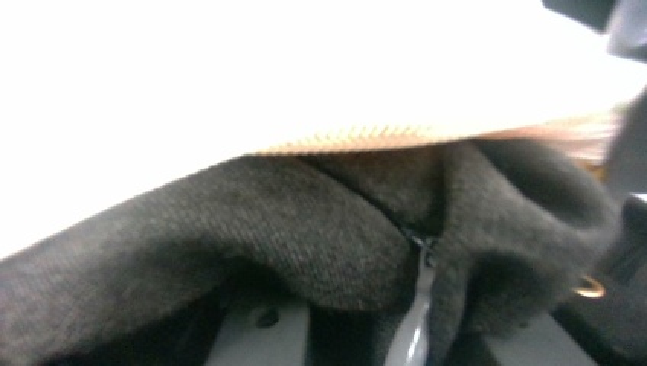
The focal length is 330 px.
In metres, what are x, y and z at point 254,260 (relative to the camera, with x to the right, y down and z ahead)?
(-0.014, 0.015, 0.065)

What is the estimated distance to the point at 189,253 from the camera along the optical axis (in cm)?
6.4

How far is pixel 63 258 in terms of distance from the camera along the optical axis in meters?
0.062

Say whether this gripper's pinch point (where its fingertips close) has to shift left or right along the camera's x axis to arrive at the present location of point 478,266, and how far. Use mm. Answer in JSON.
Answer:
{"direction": "right", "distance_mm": 24}

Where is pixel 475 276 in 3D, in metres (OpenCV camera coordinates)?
(0.028, 0.018, 0.062)

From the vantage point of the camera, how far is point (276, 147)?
0.219 ft

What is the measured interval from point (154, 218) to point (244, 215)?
0.017m

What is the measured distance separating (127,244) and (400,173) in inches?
2.22

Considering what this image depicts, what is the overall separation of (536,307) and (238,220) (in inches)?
2.31

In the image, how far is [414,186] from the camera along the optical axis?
0.071 metres

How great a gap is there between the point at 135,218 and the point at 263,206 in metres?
0.025

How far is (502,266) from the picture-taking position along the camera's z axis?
0.062 meters

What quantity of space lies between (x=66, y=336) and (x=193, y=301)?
21mm

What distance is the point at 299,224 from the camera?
66 millimetres

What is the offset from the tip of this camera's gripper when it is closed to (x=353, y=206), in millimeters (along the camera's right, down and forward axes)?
(1, 10, -39)

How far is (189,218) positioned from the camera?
0.207ft

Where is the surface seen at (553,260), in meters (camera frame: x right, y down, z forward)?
(0.043, 0.015, 0.062)

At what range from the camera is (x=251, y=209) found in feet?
0.216

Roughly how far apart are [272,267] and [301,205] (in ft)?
0.044

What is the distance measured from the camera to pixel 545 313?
0.205ft

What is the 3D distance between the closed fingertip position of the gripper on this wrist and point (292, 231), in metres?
0.046
